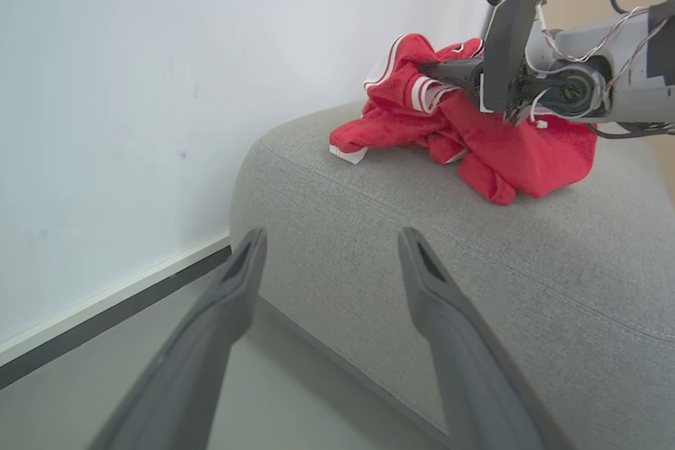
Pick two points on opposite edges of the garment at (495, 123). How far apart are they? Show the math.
Real span ≈ 26.2 cm
Opposite edges: (364, 86), (594, 151)
Span in pixels = √((594 - 364)² + (151 - 86)²) = 239 px
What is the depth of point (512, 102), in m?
0.27
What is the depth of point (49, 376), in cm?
43.7
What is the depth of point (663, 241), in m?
0.32
